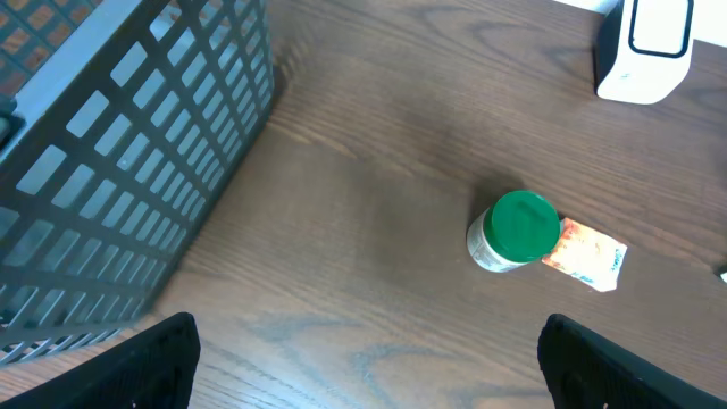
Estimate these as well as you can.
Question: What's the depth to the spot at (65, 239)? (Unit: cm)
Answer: The spot at (65, 239) has a depth from the camera of 21.2 cm.

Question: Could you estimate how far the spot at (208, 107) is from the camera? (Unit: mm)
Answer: Relative to the camera, the spot at (208, 107) sits at a depth of 298 mm.

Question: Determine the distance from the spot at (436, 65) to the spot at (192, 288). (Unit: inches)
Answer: The spot at (192, 288) lies at a distance from the spot at (436, 65) of about 16.1 in.

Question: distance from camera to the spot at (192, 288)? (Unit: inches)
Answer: In camera coordinates, the spot at (192, 288) has a depth of 15.4 in.

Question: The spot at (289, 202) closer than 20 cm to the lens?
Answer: No

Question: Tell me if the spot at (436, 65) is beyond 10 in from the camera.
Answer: Yes

